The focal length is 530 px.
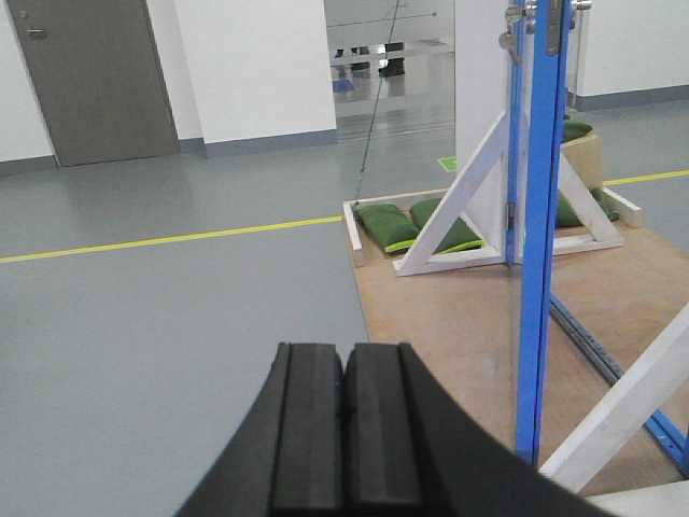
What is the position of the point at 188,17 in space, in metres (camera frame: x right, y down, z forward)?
(-1.021, -1.460, 3.489)

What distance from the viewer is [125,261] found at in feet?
7.871

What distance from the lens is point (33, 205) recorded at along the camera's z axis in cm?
330.8

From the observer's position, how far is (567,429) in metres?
1.223

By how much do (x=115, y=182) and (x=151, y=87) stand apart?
31.76 inches

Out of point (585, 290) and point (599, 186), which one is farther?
point (599, 186)

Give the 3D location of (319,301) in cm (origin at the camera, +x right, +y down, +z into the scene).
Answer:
(-9.3, 21.7, 190.4)

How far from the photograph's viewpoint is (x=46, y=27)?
12.056 ft

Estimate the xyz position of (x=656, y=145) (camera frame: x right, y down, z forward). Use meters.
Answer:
(1.787, -0.547, 3.077)

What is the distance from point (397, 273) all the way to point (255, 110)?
2224 mm

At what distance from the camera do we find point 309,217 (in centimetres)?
263.5

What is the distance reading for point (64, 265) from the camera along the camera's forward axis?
2422mm

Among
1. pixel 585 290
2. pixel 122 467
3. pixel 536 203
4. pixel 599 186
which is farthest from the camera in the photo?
pixel 599 186

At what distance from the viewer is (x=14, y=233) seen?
9.476 feet

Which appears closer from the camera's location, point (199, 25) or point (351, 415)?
point (351, 415)

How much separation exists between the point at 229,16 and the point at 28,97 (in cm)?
162.7

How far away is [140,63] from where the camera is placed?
12.503ft

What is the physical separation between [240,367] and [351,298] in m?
0.481

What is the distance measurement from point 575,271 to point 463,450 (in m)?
1.956

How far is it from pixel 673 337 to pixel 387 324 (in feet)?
3.104

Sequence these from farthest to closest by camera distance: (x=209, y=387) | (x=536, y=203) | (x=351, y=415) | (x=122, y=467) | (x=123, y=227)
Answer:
(x=123, y=227) → (x=209, y=387) → (x=122, y=467) → (x=536, y=203) → (x=351, y=415)

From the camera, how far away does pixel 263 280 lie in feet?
6.856

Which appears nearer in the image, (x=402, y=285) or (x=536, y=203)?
(x=536, y=203)
